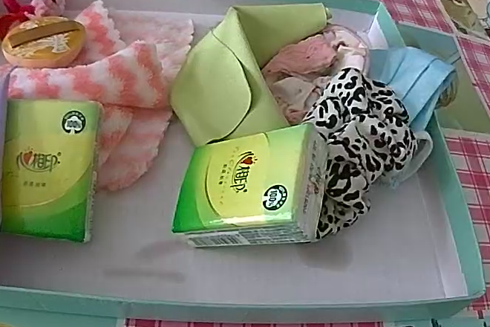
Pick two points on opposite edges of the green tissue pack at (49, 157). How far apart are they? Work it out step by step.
Actual span: about 6.2 cm
Edge pixels: (43, 237), (54, 99)
Span in pixels = sqrt((54 - 43)^2 + (237 - 99)^2) = 138 px
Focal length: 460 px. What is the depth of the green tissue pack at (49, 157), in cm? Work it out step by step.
Depth = focal length * actual span / span in pixels = 460 * 6.2 / 138 = 20.7 cm
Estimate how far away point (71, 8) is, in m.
0.311
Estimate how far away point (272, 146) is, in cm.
18.8
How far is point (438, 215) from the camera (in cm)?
22.6
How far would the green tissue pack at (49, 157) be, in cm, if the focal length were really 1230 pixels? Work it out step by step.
Depth = focal length * actual span / span in pixels = 1230 * 6.2 / 138 = 55.3 cm
